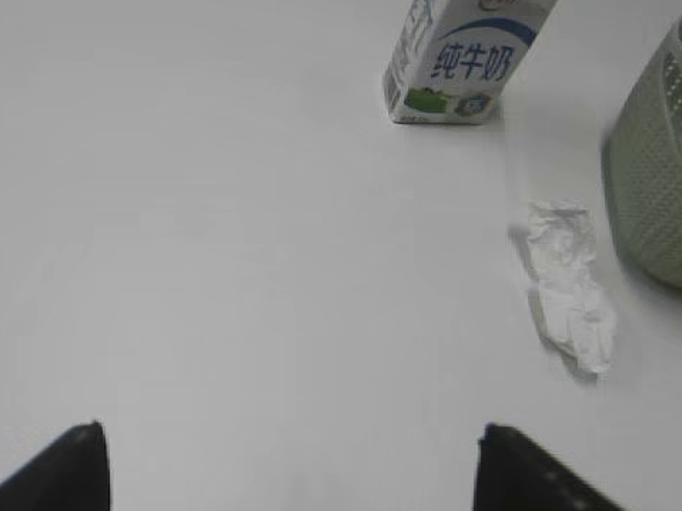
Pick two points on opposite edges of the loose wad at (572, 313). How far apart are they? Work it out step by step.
True span ≈ 9.7 cm
Edges: (546, 207), (588, 374)
Span in pixels = √((588 - 546)² + (374 - 207)²) = 172 px
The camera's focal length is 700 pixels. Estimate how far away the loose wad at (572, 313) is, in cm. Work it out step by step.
Distance = focal length · true span / span in pixels = 700 · 9.7 / 172 = 39.5 cm
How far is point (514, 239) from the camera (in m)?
0.427
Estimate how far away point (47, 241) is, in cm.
37.6
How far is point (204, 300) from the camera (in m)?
0.375
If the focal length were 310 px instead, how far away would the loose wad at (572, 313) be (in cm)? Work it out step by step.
Distance = focal length · true span / span in pixels = 310 · 9.7 / 172 = 17.5 cm
